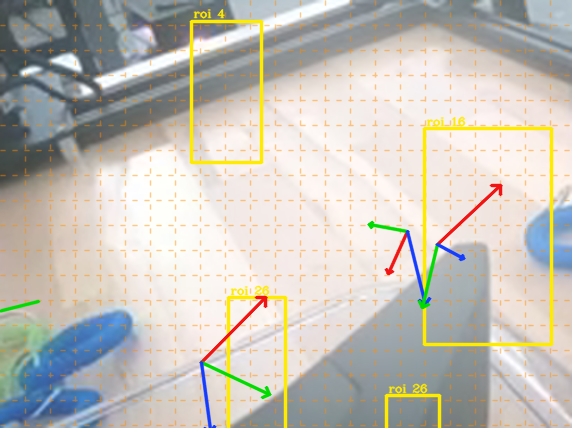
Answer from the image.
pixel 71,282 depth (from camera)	21.8 inches.
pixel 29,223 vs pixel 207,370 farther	Pixel 29,223.
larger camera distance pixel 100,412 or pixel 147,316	Pixel 147,316.
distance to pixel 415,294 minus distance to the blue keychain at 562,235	-13.2 inches.
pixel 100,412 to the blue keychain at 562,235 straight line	8.6 inches.
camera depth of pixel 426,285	3.7 inches.
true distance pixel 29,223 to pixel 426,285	23.1 inches.
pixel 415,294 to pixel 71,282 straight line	18.9 inches.
